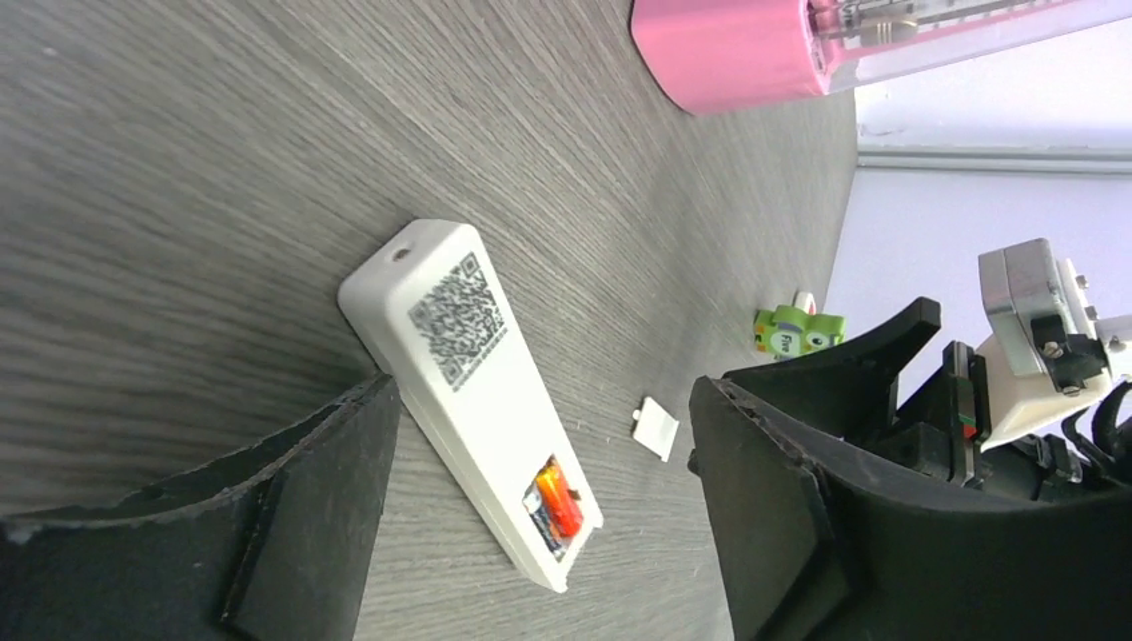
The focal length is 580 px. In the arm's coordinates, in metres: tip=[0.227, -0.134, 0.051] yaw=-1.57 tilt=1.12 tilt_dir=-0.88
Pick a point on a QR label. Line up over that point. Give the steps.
QR label: at (458, 318)
Going straight down, the gripper lands at: (487, 377)
Error right in the image ≈ -0.011 m
Error up in the image ≈ 0.019 m
Image right, in the arm's axes = (cos(yaw), sin(yaw)) = (cos(-1.57), sin(-1.57)) = (0.001, -1.000)
Image up, in the arm's axes = (-sin(yaw), cos(yaw)) = (1.000, 0.001)
Move = error right × image right + error up × image up = -0.011 × (0.001, -1.000) + 0.019 × (1.000, 0.001) = (0.019, 0.011) m
Target = tip + move = (0.227, -0.134) + (0.019, 0.011) = (0.246, -0.123) m
Length of the move = √(0.019² + 0.011²) = 0.022 m
Lined up before the move (within 0.02 m)? 0.022 ≥ 0.02, so no
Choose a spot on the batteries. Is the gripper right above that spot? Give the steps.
Batteries: at (558, 498)
Going straight down, the gripper lands at: (487, 377)
Error right in the image ≈ 0.038 m
Error up in the image ≈ -0.059 m
Image right, in the arm's axes = (cos(yaw), sin(yaw)) = (cos(-1.57), sin(-1.57)) = (0.001, -1.000)
Image up, in the arm's axes = (-sin(yaw), cos(yaw)) = (1.000, 0.001)
Move = error right × image right + error up × image up = 0.038 × (0.001, -1.000) + (-0.059) × (1.000, 0.001) = (-0.059, -0.038) m
Target = tip + move = (0.227, -0.134) + (-0.059, -0.038) = (0.168, -0.172) m
Length of the move = √((-0.059)² + (-0.038)²) = 0.070 m
Lined up (within 0.02 m)? 0.070 ≥ 0.02, so no
